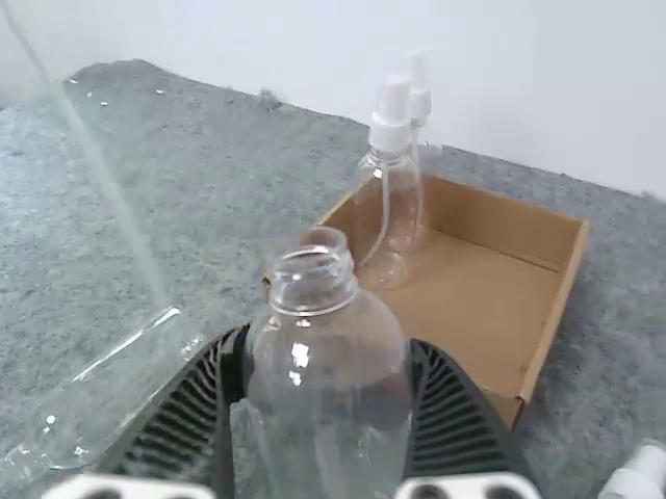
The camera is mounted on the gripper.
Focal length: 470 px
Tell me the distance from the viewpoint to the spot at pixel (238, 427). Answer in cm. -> 25.1 centimeters
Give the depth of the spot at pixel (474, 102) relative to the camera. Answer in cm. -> 44.7 centimeters
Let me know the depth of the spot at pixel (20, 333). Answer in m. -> 0.323 meters
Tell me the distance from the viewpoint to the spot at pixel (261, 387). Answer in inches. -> 4.5 inches
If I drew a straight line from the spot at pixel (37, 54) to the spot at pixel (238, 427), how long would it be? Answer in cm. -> 83.7 centimeters
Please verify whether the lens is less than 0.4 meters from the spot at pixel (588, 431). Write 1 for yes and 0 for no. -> 1
